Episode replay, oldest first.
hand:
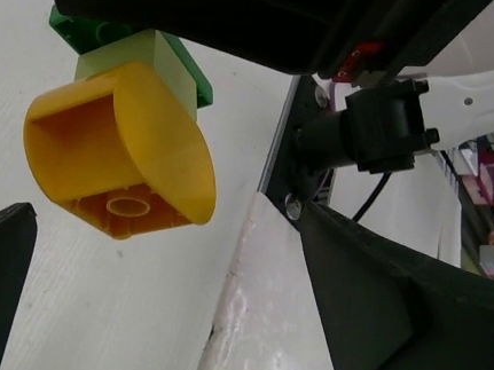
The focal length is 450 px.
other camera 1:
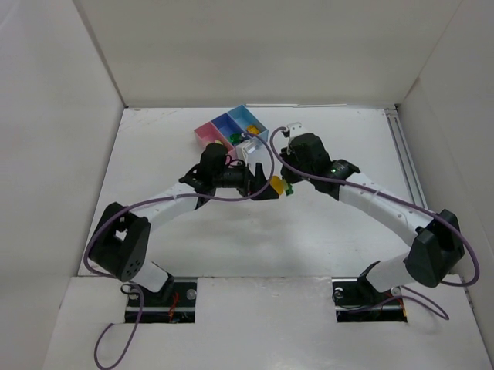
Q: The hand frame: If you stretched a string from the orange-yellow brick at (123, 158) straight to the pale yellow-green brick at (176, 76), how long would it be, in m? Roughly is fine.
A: Roughly 0.04 m
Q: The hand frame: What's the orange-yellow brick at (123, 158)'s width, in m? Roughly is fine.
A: Roughly 0.05 m
